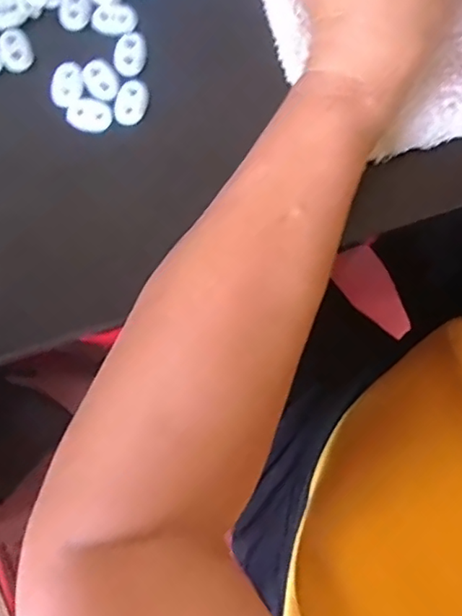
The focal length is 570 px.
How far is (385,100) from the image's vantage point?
0.230m

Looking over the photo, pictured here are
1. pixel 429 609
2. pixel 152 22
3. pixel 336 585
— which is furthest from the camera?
pixel 152 22

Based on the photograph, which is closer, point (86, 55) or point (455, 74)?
point (455, 74)

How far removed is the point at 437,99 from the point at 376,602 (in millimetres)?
223

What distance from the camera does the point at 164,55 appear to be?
0.300 metres

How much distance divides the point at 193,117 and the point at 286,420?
0.836ft

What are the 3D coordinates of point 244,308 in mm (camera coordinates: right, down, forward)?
(6, 0, 231)

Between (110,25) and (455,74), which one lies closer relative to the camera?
(455,74)

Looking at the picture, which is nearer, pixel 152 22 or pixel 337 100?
pixel 337 100

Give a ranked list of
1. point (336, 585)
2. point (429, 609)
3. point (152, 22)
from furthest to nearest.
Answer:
1. point (152, 22)
2. point (336, 585)
3. point (429, 609)

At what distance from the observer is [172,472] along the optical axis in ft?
0.751

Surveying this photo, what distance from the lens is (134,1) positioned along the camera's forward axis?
1.017ft

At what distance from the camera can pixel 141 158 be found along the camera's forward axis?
30.2 centimetres

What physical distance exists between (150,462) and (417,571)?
0.341 ft

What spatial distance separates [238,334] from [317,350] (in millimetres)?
256

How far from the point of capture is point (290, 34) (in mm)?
291

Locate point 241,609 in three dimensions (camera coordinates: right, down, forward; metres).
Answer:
(0.005, 0.111, 0.217)

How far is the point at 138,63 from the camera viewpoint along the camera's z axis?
303mm

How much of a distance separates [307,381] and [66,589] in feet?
0.942

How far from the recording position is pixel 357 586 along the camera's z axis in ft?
0.682

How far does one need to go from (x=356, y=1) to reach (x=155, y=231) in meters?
0.146

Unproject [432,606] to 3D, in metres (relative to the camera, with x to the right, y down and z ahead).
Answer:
(0.065, 0.095, 0.182)

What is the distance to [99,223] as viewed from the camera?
30.6 cm
